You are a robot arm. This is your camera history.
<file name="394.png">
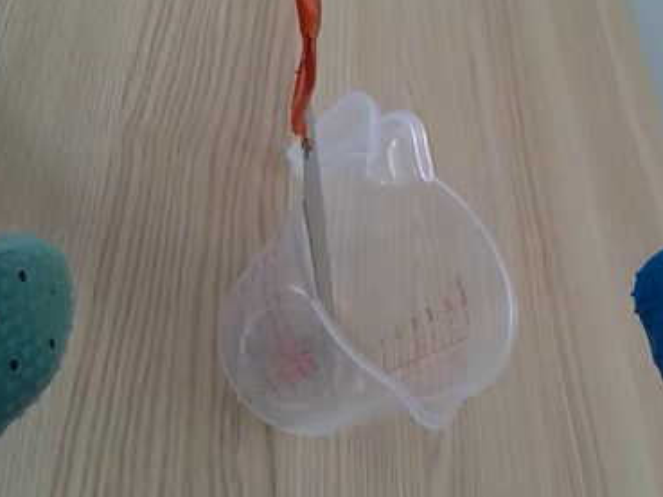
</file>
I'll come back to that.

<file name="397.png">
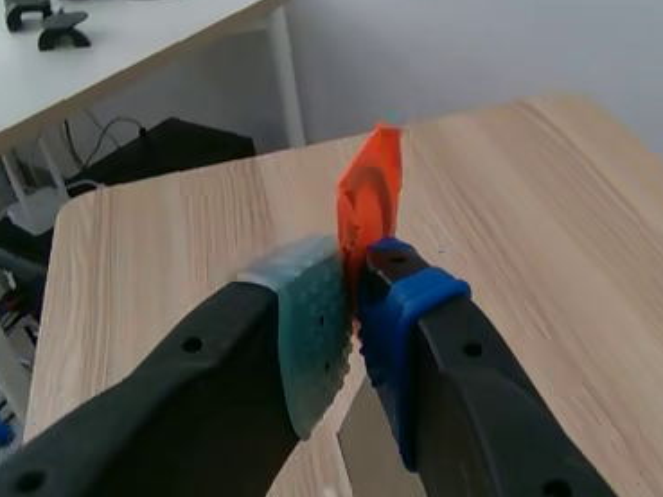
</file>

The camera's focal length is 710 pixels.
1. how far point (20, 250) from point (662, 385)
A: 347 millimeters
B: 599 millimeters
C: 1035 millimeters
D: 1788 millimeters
C: 1035 millimeters
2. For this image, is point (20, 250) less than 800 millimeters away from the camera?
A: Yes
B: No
B: No
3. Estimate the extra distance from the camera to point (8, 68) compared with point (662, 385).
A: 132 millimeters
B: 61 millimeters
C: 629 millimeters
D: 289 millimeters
C: 629 millimeters
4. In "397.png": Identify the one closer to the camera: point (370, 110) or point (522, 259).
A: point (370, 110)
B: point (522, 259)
B: point (522, 259)
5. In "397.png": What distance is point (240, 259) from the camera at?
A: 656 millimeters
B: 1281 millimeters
A: 656 millimeters
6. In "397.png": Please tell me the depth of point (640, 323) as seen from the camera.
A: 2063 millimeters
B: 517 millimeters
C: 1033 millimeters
B: 517 millimeters
